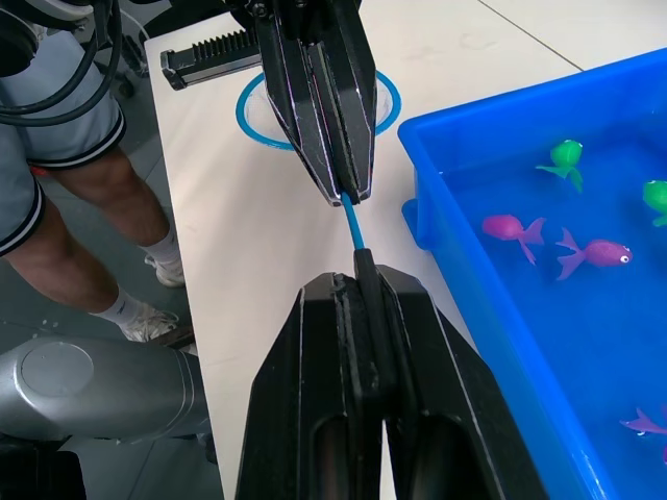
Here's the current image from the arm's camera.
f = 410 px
- Which one is more distant from the lens: the spot at (248, 294) or the spot at (542, 428)?
- The spot at (248, 294)
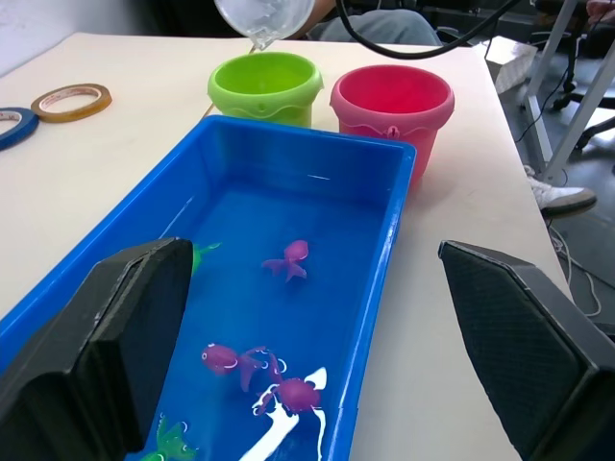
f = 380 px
- Which one is more distant from the lens: the spot at (527, 236) or the spot at (317, 356)?
- The spot at (527, 236)
